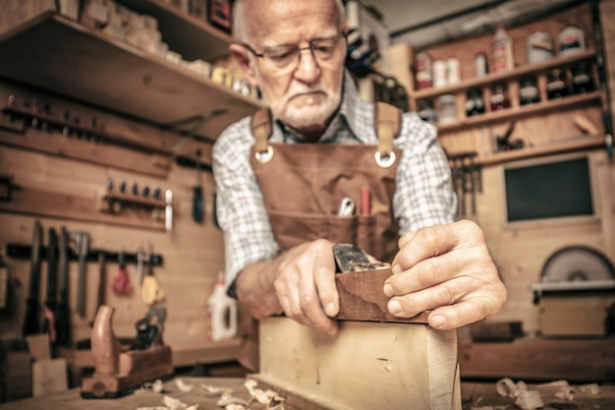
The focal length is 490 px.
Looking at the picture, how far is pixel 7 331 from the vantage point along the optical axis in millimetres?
1779

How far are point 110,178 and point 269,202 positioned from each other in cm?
106

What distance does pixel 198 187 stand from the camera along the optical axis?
268cm

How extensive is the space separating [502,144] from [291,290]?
289cm

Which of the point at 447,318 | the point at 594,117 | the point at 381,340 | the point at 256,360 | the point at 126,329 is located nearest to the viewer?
the point at 447,318

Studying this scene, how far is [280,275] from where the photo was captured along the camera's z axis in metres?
0.94

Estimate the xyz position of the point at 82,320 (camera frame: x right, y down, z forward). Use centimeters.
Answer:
(-94, 48, 202)

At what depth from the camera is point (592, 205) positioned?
3.05m

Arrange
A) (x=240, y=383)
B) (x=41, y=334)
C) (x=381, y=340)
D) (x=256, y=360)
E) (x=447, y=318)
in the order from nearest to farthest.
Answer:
(x=447, y=318)
(x=381, y=340)
(x=240, y=383)
(x=256, y=360)
(x=41, y=334)

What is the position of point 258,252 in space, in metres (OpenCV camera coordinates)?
(-0.14, 0.14, 1.42)

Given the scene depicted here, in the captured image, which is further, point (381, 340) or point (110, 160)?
point (110, 160)

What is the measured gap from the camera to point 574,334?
2465 millimetres

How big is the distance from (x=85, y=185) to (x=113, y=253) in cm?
32

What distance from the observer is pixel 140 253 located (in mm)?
2285

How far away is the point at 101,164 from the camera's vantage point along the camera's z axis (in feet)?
7.17

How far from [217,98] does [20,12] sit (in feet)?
2.73

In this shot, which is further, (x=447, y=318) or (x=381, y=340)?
(x=381, y=340)

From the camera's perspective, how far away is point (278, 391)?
1.05 m

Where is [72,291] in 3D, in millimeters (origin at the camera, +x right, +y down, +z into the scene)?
(-965, 355, 1992)

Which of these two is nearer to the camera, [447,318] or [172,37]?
[447,318]

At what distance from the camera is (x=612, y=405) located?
0.89 meters

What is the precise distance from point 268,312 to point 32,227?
122 centimetres

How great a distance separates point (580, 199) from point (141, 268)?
2670mm
